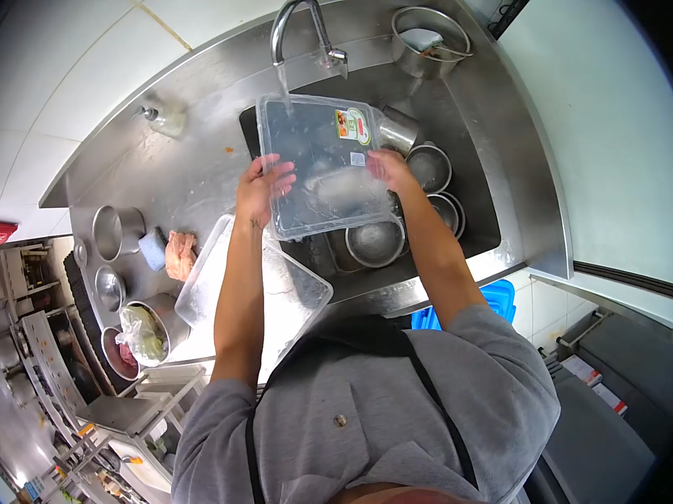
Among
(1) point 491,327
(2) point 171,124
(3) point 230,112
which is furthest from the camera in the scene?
(3) point 230,112

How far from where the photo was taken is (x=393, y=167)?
51.9cm

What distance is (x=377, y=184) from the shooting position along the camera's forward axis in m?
0.601

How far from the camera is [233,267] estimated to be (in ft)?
1.277

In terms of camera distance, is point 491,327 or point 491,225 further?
point 491,225

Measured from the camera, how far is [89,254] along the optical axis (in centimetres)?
60.8

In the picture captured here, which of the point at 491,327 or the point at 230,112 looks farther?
the point at 230,112

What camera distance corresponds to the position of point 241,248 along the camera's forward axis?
0.394 meters

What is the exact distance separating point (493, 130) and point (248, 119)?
1.944 ft

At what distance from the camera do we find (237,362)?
1.099 feet

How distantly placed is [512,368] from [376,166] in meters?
0.520

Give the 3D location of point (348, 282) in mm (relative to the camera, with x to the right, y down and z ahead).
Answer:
(36, 92, 770)

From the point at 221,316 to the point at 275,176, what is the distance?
0.264 metres

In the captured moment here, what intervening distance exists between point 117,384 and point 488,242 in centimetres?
294.8

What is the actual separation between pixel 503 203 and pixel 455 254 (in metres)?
0.286

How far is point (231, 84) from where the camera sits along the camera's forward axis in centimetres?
51.0

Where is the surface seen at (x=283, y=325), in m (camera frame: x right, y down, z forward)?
(-0.121, 0.170, 0.570)

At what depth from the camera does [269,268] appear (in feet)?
1.879

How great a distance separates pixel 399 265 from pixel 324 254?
237 mm

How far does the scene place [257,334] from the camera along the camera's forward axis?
0.390m

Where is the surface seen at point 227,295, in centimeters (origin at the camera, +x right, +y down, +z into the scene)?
(-17.3, 6.9, 38.1)

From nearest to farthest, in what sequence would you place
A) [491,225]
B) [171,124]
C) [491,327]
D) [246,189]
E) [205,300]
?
[491,327] < [246,189] < [171,124] < [205,300] < [491,225]
